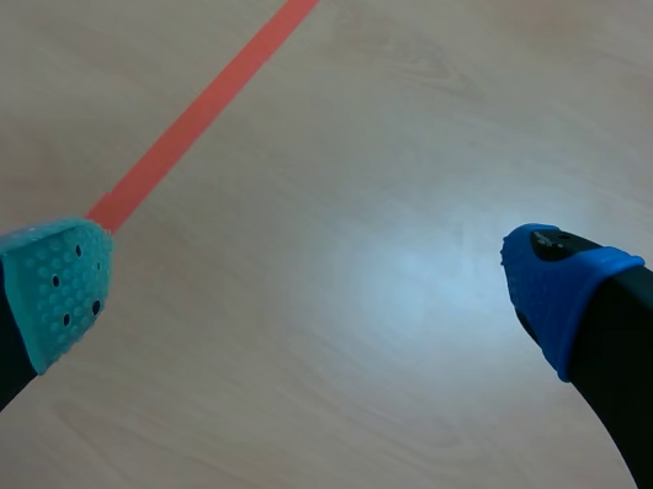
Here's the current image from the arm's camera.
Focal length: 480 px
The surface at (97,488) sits 260 millimetres from the camera.
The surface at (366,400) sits 288 millimetres from the camera.
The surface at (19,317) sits 85 millimetres from the camera.
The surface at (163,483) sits 264 millimetres from the camera.
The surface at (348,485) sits 272 millimetres from the camera.
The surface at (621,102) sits 382 millimetres from the camera.
